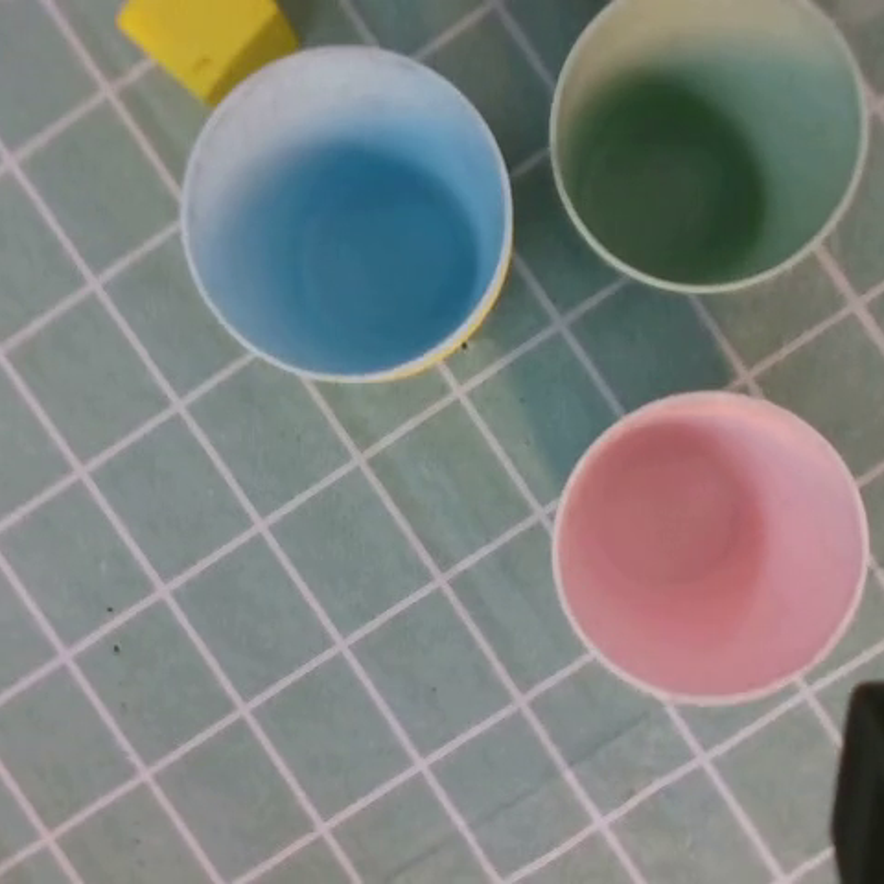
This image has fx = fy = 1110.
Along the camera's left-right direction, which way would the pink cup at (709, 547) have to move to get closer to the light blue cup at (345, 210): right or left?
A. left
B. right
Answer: A. left
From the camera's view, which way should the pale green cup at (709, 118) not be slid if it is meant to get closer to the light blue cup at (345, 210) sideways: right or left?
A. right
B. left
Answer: A. right
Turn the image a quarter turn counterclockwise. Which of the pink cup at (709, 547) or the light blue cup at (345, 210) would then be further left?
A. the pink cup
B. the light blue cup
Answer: B. the light blue cup
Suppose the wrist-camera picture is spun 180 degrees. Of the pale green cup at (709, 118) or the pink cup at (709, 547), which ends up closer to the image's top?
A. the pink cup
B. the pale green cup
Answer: A. the pink cup
